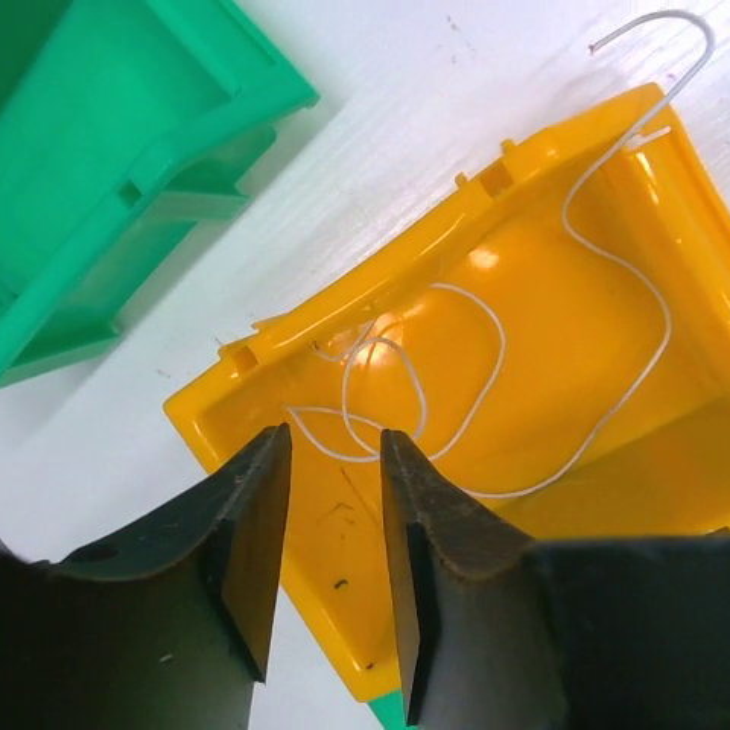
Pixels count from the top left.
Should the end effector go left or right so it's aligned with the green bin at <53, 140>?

left

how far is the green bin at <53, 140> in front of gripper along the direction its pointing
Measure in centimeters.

approximately 16.1 cm

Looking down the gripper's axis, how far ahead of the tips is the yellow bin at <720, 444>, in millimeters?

approximately 19 mm

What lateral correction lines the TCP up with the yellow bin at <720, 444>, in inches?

right: 4.8 in

